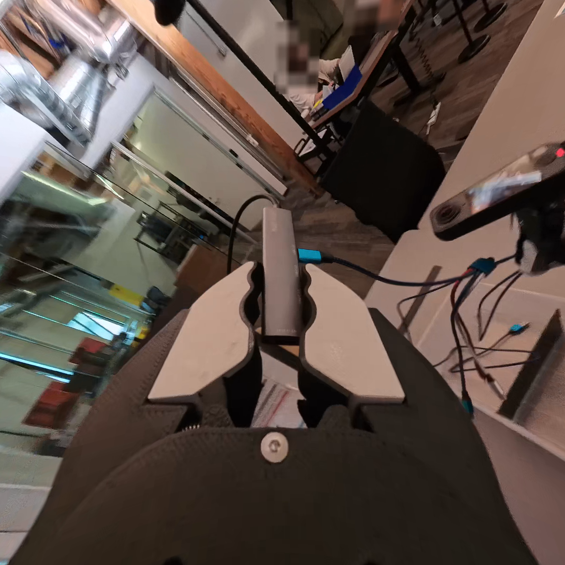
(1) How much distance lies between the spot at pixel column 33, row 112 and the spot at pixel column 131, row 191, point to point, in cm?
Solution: Looks like 212.8 cm.
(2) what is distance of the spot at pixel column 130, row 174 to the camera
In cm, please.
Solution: Roughly 387.1 cm from the viewpoint.
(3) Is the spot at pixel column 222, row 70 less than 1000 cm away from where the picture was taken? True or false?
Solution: True.
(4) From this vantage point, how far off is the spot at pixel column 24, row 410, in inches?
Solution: Looks like 130.6 in.
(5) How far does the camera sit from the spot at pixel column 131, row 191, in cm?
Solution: The spot at pixel column 131, row 191 sits about 430.4 cm away.
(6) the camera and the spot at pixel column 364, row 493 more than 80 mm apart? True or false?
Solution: False.
